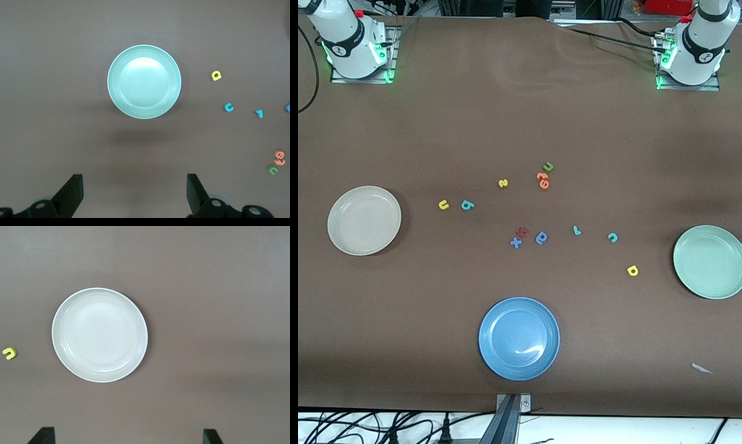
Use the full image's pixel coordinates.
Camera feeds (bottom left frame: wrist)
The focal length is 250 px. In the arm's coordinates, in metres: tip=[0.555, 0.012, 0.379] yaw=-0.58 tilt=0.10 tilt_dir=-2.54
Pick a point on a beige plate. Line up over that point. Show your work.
Beige plate: pixel (99, 334)
Where the gripper would land: (147, 335)
Error right in the image: about -0.103 m
Error up in the image: about 0.000 m
Image right, in the arm's axes = (cos(yaw), sin(yaw)) = (cos(-0.58), sin(-0.58)) = (0.836, -0.548)
Image up, in the arm's axes = (-sin(yaw), cos(yaw)) = (0.548, 0.836)
Move = error right * image right + error up * image up = -0.103 * (0.836, -0.548) + 0.000 * (0.548, 0.836) = (-0.086, 0.056) m
Goal = tip + move = (0.555, 0.012) + (-0.086, 0.056) = (0.469, 0.068) m
Distance to move = sqrt((-0.086)^2 + 0.056^2) = 0.103 m
Lined up already (within 0.02 m)? 0.103 >= 0.02, so no
